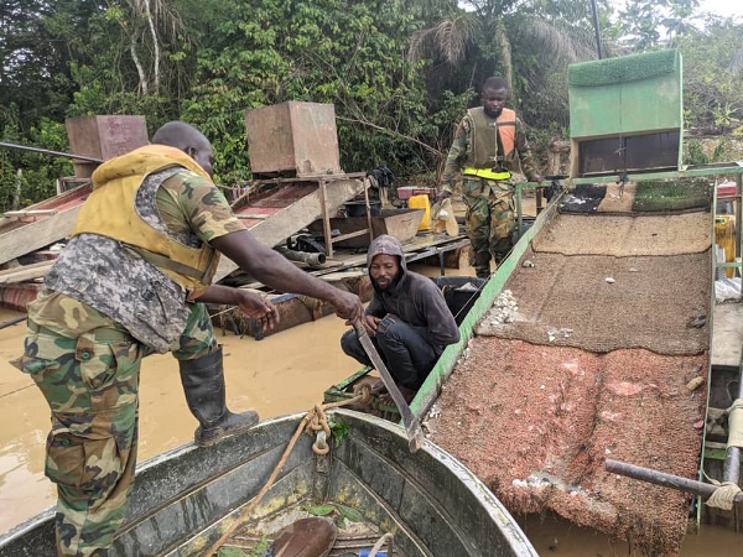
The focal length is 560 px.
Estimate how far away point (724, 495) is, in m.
1.576
